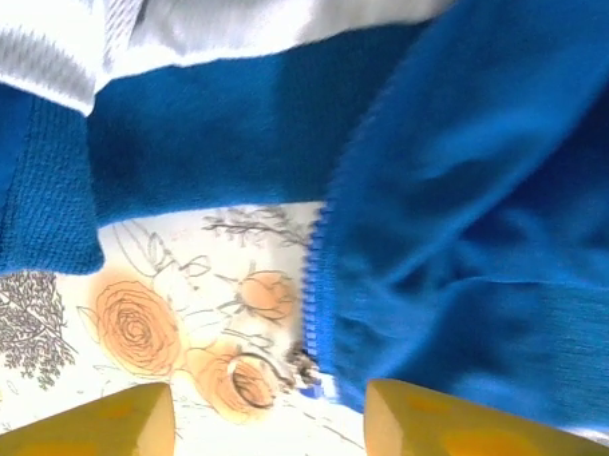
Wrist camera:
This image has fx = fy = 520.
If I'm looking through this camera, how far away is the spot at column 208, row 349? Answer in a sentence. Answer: In camera coordinates, the spot at column 208, row 349 has a depth of 17.3 centimeters.
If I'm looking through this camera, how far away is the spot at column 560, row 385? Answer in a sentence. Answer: In camera coordinates, the spot at column 560, row 385 has a depth of 12.9 centimeters.
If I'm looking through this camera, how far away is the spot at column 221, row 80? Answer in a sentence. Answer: In camera coordinates, the spot at column 221, row 80 has a depth of 13.5 centimeters.
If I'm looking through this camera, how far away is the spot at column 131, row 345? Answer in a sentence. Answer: In camera coordinates, the spot at column 131, row 345 has a depth of 18.6 centimeters.
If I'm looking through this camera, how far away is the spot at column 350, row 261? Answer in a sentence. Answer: In camera coordinates, the spot at column 350, row 261 has a depth of 12.4 centimeters.
